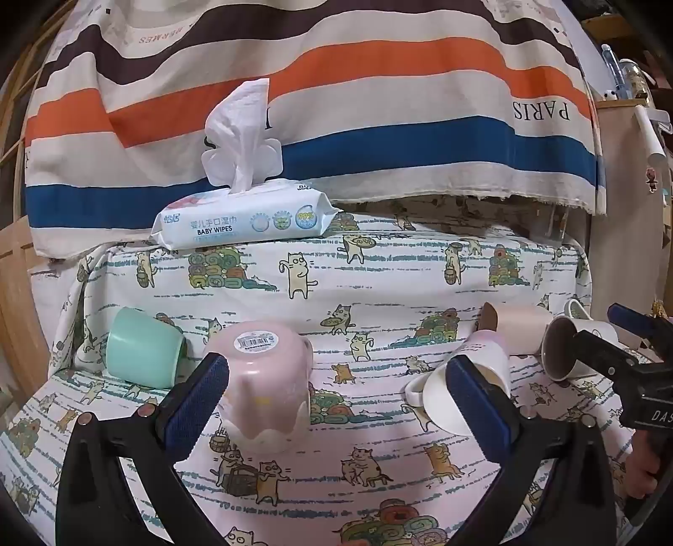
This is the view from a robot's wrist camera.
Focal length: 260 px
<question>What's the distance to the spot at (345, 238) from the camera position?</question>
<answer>29.8 centimetres.</answer>
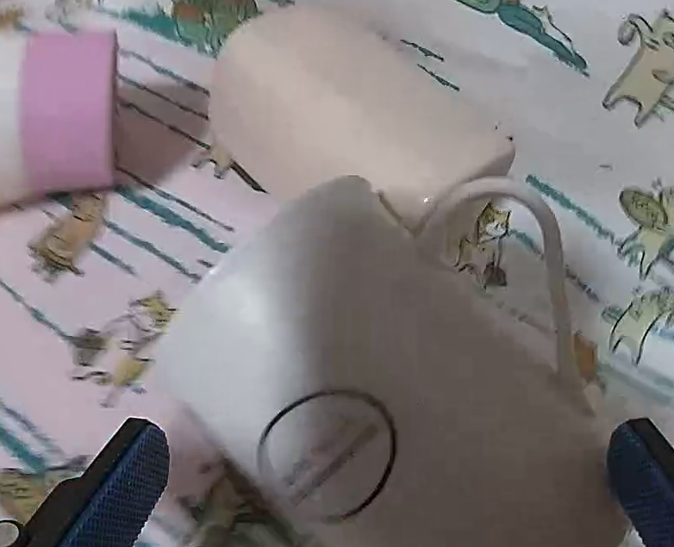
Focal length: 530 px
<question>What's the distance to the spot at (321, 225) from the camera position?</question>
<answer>11.6 centimetres.</answer>
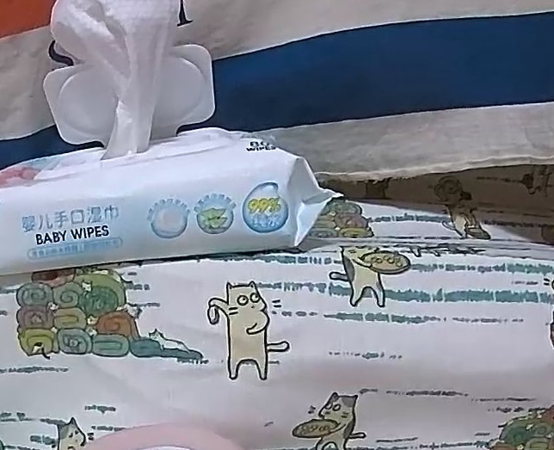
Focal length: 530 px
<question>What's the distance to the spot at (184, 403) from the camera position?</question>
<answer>27.2 centimetres.</answer>
